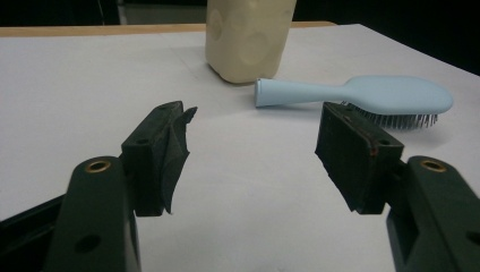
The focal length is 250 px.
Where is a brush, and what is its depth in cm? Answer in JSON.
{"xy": [362, 96], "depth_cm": 26.1}
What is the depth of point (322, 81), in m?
0.352
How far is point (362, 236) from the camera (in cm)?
17.1
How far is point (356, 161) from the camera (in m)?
0.084
